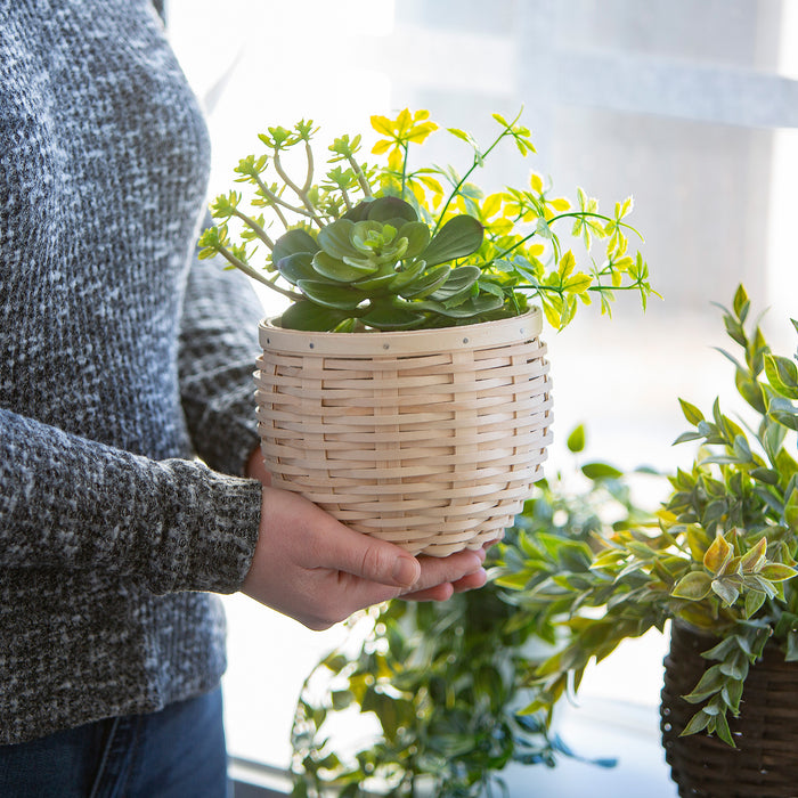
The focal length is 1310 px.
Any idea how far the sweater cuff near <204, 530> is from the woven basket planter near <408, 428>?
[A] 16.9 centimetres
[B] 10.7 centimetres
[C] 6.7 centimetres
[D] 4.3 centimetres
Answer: A
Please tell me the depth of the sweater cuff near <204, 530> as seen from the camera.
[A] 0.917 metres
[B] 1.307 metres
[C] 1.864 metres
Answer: A
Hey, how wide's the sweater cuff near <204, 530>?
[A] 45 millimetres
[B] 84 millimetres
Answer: B
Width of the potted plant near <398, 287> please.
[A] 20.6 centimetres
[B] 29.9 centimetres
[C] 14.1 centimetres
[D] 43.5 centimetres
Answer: B
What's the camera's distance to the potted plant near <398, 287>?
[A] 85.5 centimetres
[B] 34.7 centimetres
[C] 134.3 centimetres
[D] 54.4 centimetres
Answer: A
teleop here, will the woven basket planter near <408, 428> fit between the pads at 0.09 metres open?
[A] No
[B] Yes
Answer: A
